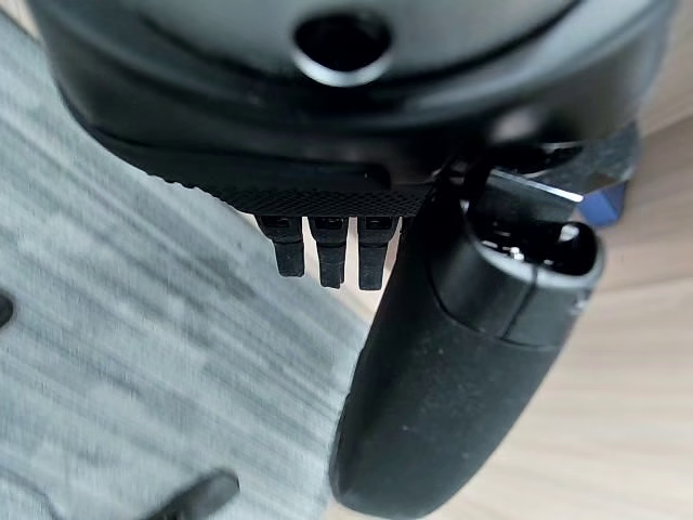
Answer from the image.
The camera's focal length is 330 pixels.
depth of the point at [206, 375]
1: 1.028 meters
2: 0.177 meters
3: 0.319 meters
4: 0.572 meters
4
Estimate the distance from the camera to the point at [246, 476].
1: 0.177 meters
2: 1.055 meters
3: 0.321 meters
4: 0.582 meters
4
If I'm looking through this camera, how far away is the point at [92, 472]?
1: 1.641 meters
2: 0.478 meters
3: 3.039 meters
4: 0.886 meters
2
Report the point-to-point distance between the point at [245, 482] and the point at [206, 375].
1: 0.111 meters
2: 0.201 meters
2
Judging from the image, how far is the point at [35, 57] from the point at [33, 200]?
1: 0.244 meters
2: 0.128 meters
1
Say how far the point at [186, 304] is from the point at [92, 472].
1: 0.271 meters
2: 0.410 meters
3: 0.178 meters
1
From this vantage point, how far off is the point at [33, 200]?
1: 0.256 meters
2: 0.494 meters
2
